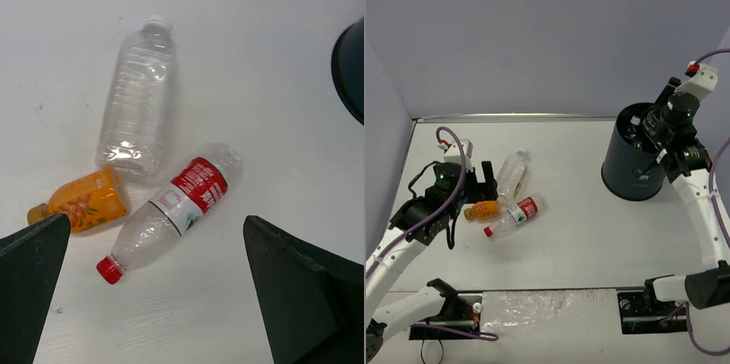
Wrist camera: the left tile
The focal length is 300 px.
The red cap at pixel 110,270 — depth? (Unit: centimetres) 34.5
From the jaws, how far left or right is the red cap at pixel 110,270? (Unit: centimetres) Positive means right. -6.2
